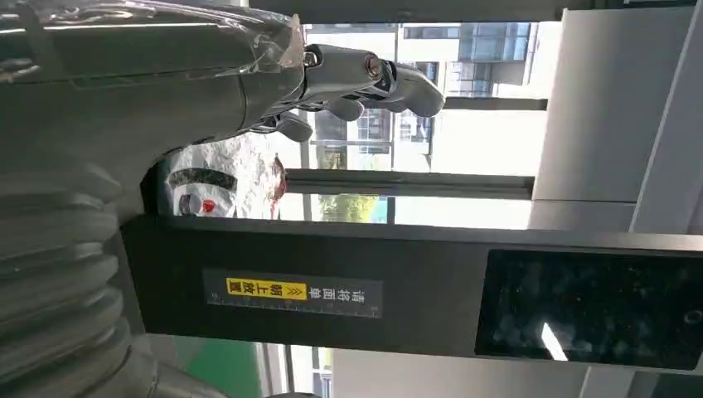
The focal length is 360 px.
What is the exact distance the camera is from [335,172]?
1.40m

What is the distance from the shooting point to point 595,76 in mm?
1083

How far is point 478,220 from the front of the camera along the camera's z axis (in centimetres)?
138.7

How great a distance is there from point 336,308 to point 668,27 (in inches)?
50.84

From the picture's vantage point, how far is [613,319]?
1.050ft

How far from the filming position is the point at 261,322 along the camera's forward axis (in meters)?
0.35

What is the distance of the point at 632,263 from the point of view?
1.013ft

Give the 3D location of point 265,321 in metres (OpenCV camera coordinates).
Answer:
(-0.090, 0.120, 0.349)

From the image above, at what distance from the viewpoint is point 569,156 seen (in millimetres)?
1171

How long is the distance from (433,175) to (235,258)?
1108mm

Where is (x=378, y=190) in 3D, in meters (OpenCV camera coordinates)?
(0.083, -0.039, 1.398)

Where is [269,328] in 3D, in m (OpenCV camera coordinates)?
(-0.087, 0.128, 0.351)

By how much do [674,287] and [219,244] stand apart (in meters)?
0.41

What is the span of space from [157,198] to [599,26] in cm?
125.6

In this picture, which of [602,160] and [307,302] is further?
[602,160]

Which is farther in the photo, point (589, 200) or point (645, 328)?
point (589, 200)

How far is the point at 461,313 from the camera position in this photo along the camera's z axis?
32.9cm

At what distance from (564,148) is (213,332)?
120.0cm

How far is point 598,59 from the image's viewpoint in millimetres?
1068

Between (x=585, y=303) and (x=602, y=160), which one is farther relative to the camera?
(x=602, y=160)

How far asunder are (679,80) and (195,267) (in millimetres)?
1386
